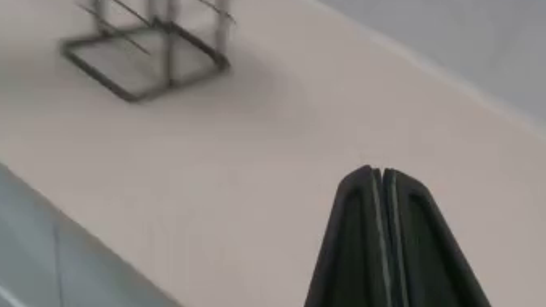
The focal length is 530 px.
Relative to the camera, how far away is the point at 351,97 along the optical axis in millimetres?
659

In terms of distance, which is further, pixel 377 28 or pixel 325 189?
pixel 377 28

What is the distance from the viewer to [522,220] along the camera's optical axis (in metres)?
0.546

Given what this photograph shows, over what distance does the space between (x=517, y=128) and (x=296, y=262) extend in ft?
1.368

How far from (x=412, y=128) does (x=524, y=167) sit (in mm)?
148

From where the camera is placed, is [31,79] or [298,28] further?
[298,28]

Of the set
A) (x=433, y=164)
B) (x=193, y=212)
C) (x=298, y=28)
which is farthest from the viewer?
(x=298, y=28)

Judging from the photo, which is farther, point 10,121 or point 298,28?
point 298,28

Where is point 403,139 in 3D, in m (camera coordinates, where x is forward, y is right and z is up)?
(0.617, 0.155, 0.016)

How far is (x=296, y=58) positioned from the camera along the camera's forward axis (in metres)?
0.701

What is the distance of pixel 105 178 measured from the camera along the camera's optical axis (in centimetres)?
48.6

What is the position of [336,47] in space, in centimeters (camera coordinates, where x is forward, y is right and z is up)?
(74.9, 9.1, 14.7)

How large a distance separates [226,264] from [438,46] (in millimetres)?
555

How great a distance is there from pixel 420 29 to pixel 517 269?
46.3cm

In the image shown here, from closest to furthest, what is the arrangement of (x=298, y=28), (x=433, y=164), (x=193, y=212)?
(x=193, y=212), (x=433, y=164), (x=298, y=28)

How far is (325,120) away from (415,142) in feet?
0.367

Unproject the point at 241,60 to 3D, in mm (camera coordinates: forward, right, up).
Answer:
(674, -36, 113)

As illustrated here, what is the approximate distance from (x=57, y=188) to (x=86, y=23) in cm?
26.8

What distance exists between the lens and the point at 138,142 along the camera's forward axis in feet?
1.726

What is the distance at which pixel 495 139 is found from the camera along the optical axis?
0.657 meters

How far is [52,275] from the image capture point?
55.5 cm

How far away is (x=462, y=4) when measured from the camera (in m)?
0.776

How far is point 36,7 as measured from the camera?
672mm
